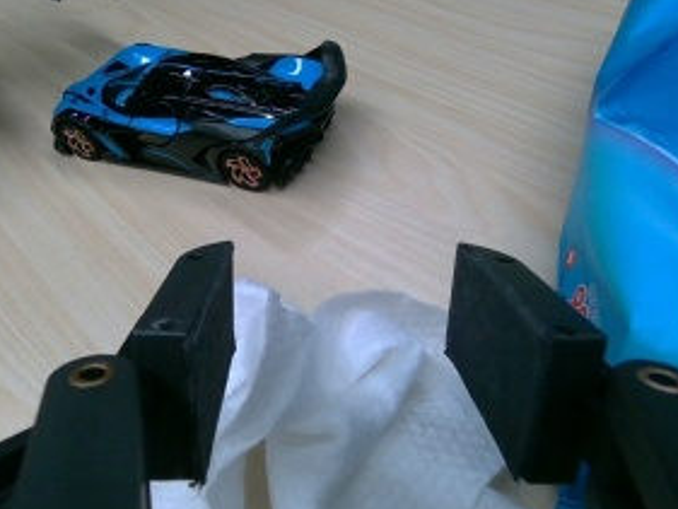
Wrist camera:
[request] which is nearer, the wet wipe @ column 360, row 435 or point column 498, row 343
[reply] Point column 498, row 343.
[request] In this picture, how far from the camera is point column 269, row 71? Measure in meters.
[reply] 0.230 meters.
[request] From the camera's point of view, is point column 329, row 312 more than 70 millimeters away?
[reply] Yes.
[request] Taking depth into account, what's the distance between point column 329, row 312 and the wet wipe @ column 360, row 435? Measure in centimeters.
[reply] 3.9 centimeters.
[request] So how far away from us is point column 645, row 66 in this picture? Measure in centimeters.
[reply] 16.7 centimeters.
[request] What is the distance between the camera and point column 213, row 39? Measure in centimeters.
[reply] 31.1 centimeters.
